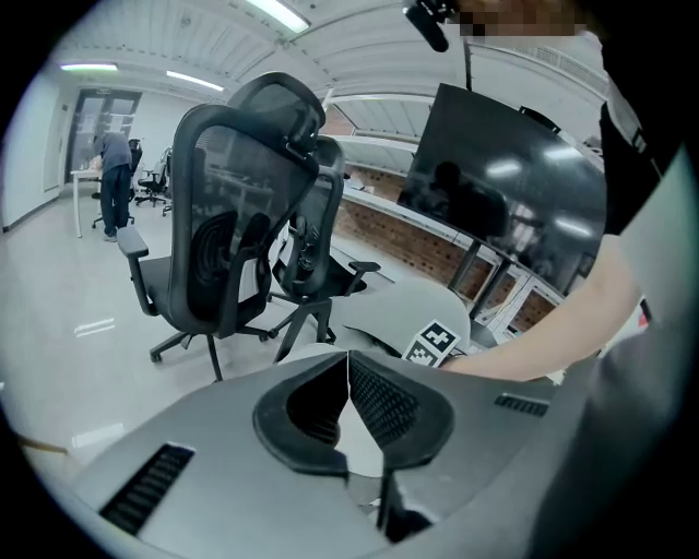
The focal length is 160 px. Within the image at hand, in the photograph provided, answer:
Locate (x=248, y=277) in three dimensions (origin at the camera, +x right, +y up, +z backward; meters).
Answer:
(-0.348, -0.008, -0.528)

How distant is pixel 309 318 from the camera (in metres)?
1.32

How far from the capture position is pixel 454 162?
0.57 meters

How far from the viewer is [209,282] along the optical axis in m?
0.44

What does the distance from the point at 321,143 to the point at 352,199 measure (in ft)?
4.26

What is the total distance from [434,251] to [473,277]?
0.47 m

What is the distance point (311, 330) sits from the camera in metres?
1.21

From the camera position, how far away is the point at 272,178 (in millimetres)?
435

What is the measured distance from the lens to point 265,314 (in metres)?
1.15

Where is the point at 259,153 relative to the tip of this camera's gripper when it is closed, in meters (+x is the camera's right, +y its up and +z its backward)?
(-0.223, 0.351, -0.209)

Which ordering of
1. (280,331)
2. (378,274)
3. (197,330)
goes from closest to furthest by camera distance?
(197,330) < (280,331) < (378,274)

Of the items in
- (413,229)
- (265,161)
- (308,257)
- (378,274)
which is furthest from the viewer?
(413,229)

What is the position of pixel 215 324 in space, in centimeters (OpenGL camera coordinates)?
(-45.6, -17.1, -46.9)

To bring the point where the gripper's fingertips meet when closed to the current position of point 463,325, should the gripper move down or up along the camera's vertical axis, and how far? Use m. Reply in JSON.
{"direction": "down", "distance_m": 0.101}

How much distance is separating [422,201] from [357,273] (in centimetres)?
49.5

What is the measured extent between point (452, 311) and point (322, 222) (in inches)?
23.95

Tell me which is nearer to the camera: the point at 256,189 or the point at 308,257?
the point at 256,189

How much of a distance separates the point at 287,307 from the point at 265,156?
1.15 m

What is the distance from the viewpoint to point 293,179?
510 mm

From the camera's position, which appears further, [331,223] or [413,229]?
[413,229]

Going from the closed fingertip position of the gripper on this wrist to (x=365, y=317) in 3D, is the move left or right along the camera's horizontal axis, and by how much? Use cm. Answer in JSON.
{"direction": "right", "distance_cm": 5.3}

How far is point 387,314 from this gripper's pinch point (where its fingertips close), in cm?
48.2

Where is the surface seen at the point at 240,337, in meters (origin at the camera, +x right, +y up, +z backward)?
(-0.671, -0.392, -0.895)

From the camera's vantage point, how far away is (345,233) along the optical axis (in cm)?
198.8

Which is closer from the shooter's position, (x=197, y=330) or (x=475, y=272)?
(x=197, y=330)

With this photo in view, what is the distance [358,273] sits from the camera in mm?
911

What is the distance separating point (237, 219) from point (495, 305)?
2.04m
